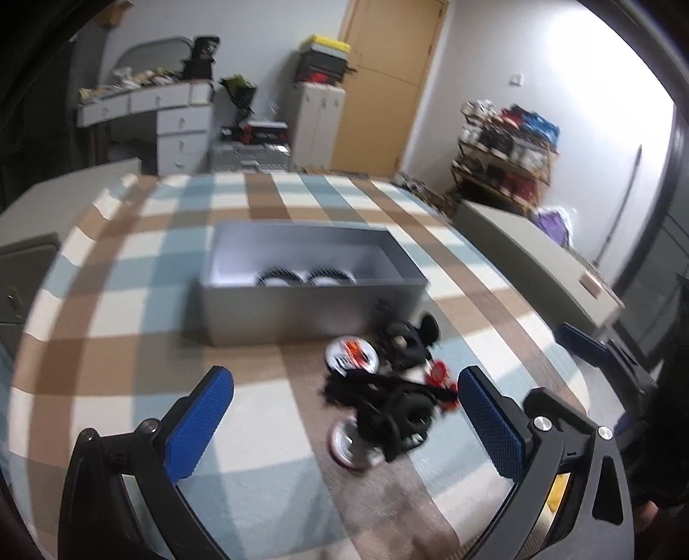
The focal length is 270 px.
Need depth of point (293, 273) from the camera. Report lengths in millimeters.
278
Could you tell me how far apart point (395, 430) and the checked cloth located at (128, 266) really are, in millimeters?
322
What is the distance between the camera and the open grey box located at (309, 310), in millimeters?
199
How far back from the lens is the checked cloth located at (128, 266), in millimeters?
235
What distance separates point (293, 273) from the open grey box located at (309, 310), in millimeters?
90
